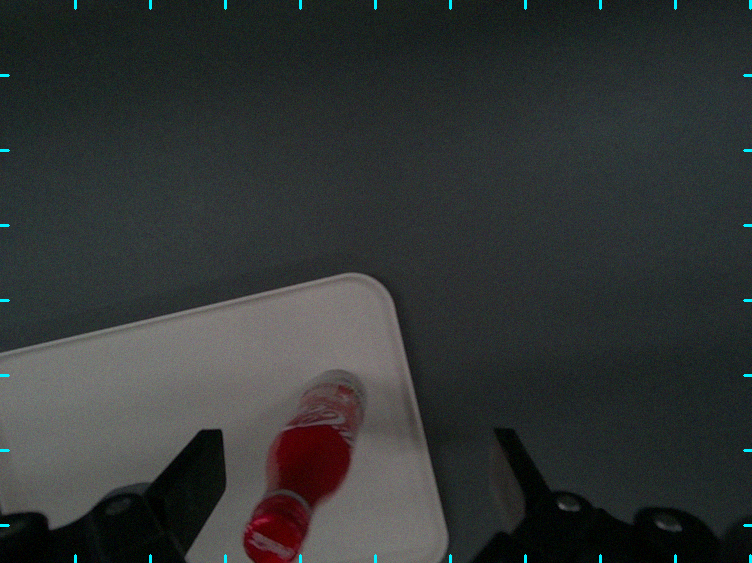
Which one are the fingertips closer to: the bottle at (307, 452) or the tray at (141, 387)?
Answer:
the bottle
